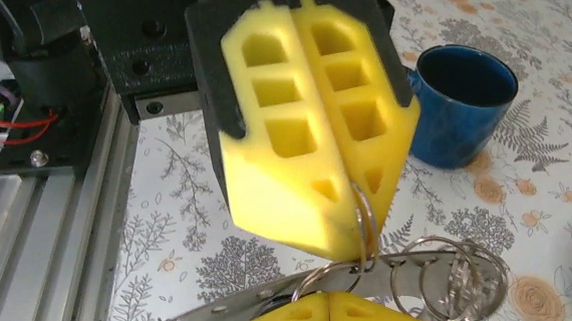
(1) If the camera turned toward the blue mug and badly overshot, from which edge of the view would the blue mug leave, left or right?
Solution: left
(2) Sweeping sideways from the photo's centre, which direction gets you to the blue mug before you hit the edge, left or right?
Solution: right
